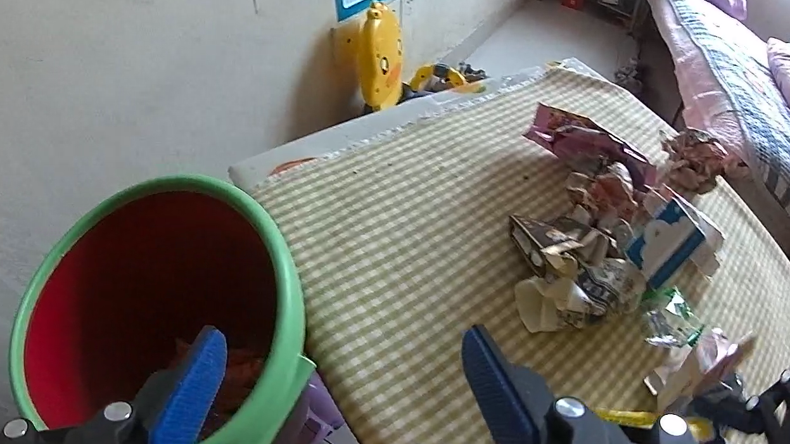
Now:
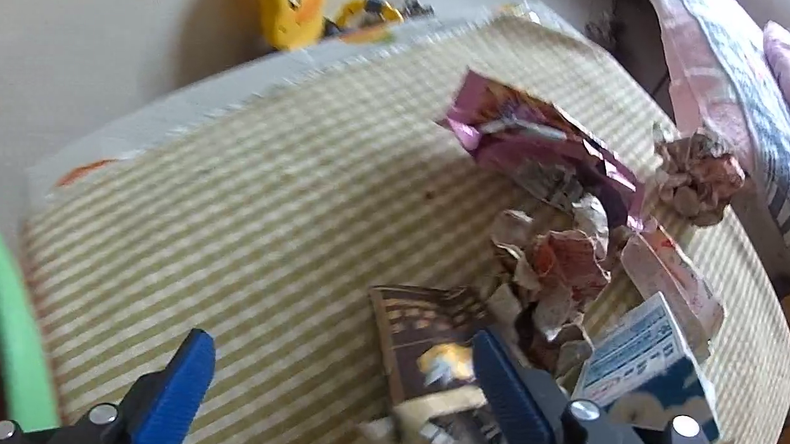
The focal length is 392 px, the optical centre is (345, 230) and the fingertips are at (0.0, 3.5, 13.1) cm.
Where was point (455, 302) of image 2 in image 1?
[554, 221]
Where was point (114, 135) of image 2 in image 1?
[308, 145]
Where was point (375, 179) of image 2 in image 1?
[494, 169]
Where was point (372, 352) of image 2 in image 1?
[514, 253]
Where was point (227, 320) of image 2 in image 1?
[425, 243]
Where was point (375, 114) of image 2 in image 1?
[485, 134]
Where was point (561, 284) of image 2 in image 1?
[609, 206]
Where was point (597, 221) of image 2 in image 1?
[623, 174]
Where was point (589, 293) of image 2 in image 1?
[626, 214]
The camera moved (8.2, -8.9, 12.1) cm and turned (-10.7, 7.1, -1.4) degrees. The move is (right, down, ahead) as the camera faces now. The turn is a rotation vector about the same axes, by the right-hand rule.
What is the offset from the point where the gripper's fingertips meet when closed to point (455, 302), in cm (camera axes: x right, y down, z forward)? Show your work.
Match in image 1: (554, 221)
Lens distortion: large, but it mostly cancels out here
With the camera's turn undone = (554, 221) rotated by (10.7, -7.1, 1.4) degrees = (500, 154)
Shift in y = 154 - 302 = -148 px
Pixels from centre = 154 - 230 = -76 px
Depth = (focal length * move down - pixels from centre * move ahead) / shift = (392 * (-8.9) - (-76) * 12.1) / (-148) = (-3488.8 - (-919.6)) / (-148) = -2569.2 / (-148) = 17.4 cm
Right of the camera: about 5.1 cm
Down from the camera: about 3.3 cm
From the fingertips = (right, down, depth) - fingertips = (5.1, 3.3, 17.4) - (0.0, 3.5, 13.1) = (5.1, -0.2, 4.3) cm
Would closing now pinch that exact spot? no
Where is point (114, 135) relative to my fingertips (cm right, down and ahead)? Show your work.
Match in image 1: (308, 145)
Lens distortion: too large to triangulate
Depth: about 22.3 cm
Right of the camera: about -15.4 cm
Down from the camera: about -6.3 cm
From the fingertips = (right, down, depth) - fingertips = (-15.4, -6.3, 22.3) - (0.0, 3.5, 13.1) = (-15.4, -9.8, 9.2) cm
Would closing now pinch that exact spot? no
